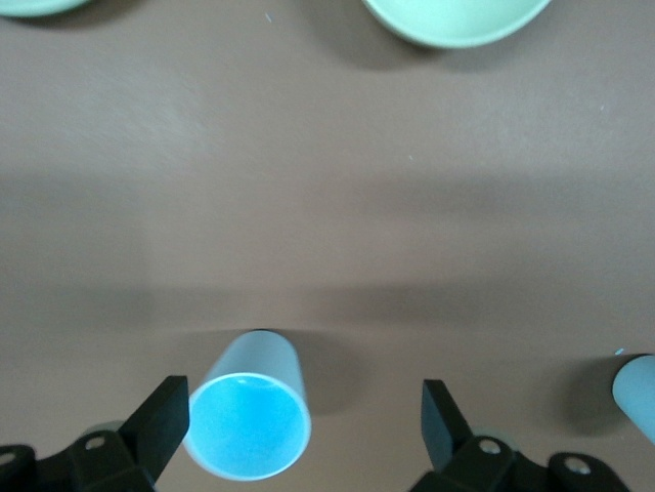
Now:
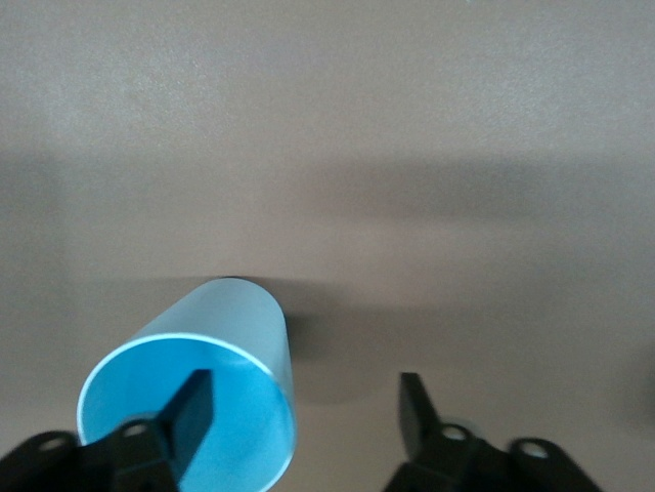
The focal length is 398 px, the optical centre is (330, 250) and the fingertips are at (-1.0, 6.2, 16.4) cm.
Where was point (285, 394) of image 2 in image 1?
[303, 406]
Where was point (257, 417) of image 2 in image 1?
[281, 422]
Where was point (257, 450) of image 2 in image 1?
[282, 443]
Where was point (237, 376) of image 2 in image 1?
[267, 396]
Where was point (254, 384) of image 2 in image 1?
[279, 400]
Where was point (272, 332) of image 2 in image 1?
[294, 369]
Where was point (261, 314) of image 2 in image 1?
[284, 354]
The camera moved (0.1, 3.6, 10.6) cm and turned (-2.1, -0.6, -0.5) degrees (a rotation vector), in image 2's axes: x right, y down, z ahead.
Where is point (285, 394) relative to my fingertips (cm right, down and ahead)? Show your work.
Match in image 1: (303, 406)
Lens distortion: small, but the shift is too small to rely on once the turn is undone
Estimated depth ≈ 13.4 cm
Right of the camera = (x - centre x) * depth / focal length = (285 - 330) * 13.4 / 398 = -1.5 cm
Down from the camera = (y - centre y) * depth / focal length = (394 - 250) * 13.4 / 398 = 4.8 cm
From the fingertips = (right, down, depth) - fingertips = (-1.5, 4.8, 13.4) - (-1.0, 6.2, 16.4) = (-0.5, -1.4, -3.0) cm
Between the fingers? maybe
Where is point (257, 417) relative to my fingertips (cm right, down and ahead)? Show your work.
Match in image 1: (281, 422)
Lens distortion: small
Corrected for the turn = (281, 422) rotated by (2.1, 0.6, 0.5) degrees = (285, 404)
Shift in x = 285 - 257 = 28 px
Pixels from centre = 285 - 330 = -45 px
Depth = (focal length * move right - pixels from centre * move ahead) / shift = (398 * 0.1 - (-45) * 10.6) / 28 = (39.8 - (-477)) / 28 = 516.8 / 28 = 18.5 cm
Right of the camera = (x - centre x) * depth / focal length = (257 - 330) * 18.5 / 398 = -3.4 cm
Down from the camera = (y - centre y) * depth / focal length = (417 - 250) * 18.5 / 398 = 7.8 cm
From the fingertips = (right, down, depth) - fingertips = (-3.4, 7.8, 18.5) - (-1.0, 6.2, 16.4) = (-2.4, 1.6, 2.1) cm
Between the fingers? no
